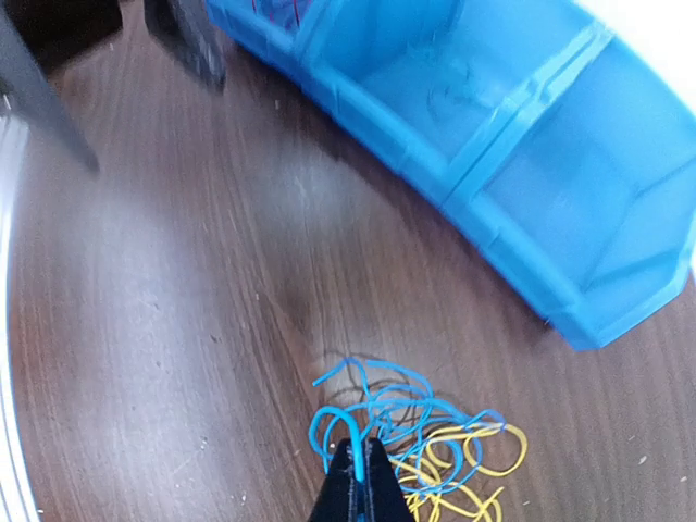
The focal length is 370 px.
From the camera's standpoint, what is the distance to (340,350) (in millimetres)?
250

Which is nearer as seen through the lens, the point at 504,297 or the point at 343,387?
the point at 343,387

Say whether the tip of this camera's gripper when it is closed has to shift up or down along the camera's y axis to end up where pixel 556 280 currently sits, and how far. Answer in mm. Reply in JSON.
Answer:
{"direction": "up", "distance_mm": 40}

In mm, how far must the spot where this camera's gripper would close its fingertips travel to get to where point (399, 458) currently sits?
164

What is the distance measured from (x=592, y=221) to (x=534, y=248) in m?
0.13

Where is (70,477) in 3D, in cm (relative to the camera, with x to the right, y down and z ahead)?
(-22.7, 17.6, 19.7)

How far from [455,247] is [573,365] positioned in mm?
143

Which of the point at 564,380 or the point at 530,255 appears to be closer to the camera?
the point at 530,255

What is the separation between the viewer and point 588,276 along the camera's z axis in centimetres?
27.7

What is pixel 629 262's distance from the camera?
23.3 centimetres

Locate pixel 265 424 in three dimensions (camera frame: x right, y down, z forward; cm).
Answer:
(-6.0, 11.3, 23.1)

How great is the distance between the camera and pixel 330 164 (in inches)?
11.50

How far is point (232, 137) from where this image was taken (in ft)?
0.96

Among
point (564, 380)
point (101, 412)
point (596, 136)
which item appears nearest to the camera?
point (101, 412)

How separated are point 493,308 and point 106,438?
31.5 centimetres

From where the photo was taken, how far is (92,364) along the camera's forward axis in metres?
0.23

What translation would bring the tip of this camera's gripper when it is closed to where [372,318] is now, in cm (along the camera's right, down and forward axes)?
(1.2, -1.3, 16.6)

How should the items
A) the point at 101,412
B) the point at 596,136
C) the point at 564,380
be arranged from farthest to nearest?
the point at 596,136
the point at 564,380
the point at 101,412

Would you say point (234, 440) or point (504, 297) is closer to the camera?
point (234, 440)

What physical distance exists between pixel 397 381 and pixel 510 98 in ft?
0.65

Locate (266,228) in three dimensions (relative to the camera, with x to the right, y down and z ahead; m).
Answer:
(-0.065, -0.022, 0.272)

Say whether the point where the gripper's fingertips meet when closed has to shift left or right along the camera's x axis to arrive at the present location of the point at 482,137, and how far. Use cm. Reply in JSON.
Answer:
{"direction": "right", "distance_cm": 7.6}

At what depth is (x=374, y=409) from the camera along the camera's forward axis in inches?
9.42

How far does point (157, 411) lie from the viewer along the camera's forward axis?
0.22 m

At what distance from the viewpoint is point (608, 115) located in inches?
11.70

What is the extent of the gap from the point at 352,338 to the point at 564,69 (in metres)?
0.24

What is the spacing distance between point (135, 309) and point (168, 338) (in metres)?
0.04
